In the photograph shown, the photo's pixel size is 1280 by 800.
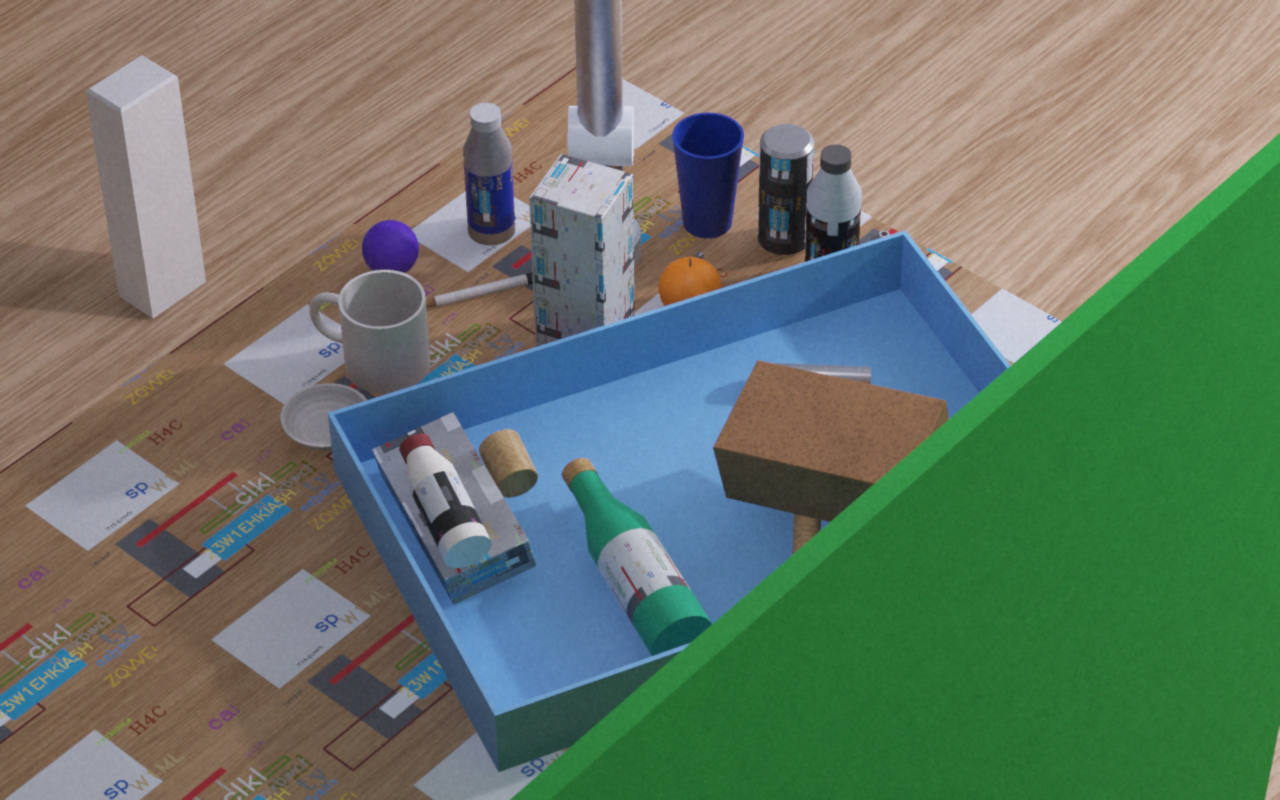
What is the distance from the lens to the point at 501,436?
118.04 inches

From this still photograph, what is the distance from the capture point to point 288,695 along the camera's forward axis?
287.1 centimetres

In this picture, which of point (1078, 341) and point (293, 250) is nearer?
point (1078, 341)

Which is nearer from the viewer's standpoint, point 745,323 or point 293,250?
point 745,323

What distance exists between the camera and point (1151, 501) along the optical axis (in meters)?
2.753

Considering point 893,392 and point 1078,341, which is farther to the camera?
point 893,392

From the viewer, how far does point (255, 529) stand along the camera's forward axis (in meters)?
3.015

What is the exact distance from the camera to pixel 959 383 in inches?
123.62

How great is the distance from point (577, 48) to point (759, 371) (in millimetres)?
360

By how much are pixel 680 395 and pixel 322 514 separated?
1.198ft

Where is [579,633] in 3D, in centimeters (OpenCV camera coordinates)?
(-5.4, 20.8, 291.6)

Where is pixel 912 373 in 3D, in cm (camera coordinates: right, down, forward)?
(26.2, -2.5, 315.0)

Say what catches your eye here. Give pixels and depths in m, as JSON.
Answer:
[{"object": "can", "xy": [784, 188], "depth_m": 3.210}, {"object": "ball", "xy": [390, 246], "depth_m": 3.220}]

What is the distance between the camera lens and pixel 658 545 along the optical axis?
2.920m

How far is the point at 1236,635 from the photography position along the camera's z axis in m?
3.092

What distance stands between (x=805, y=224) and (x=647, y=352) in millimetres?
233

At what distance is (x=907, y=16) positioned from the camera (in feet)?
16.593

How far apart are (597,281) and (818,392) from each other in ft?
0.830
